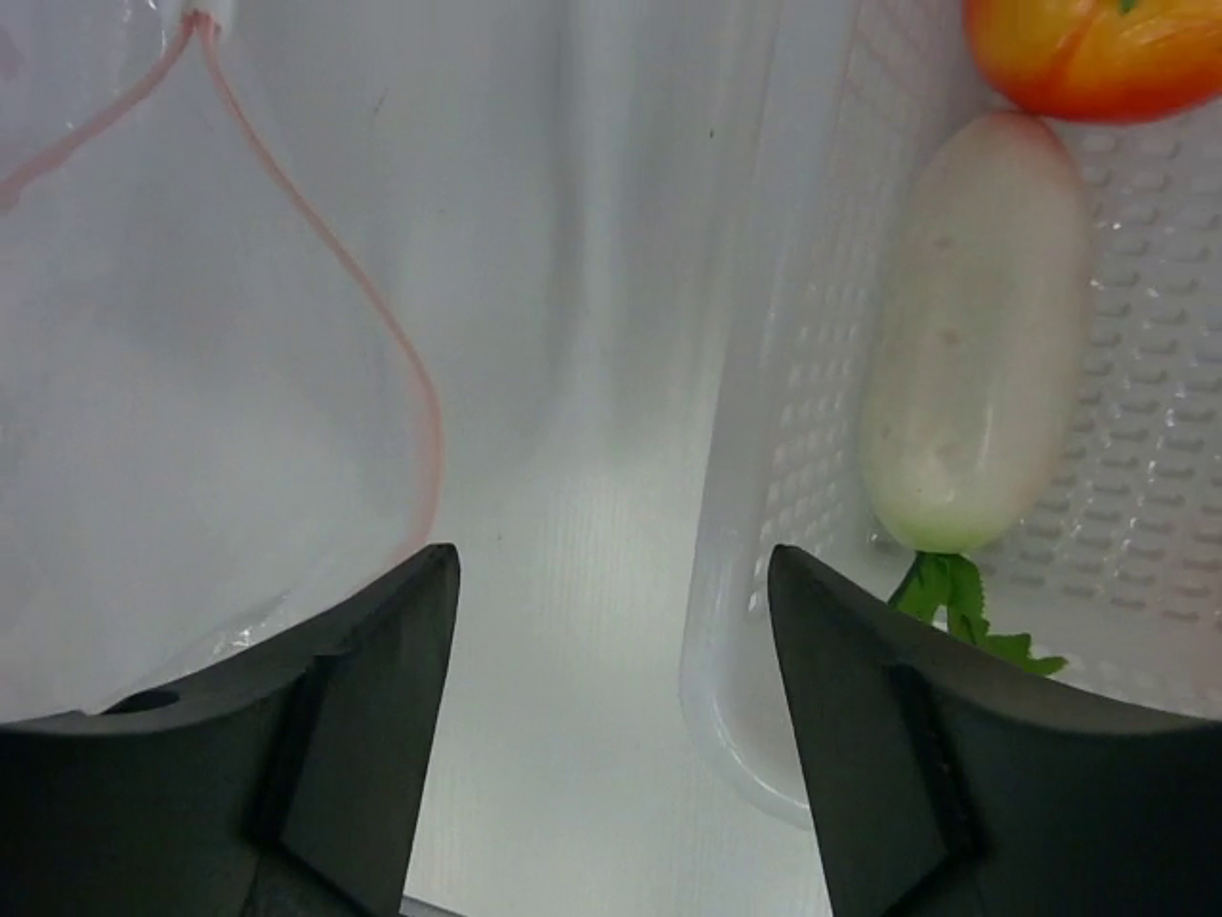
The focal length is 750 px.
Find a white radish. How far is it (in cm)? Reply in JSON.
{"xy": [974, 344], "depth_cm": 20.2}
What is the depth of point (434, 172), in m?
0.300
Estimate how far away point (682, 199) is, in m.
0.271
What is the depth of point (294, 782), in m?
0.076
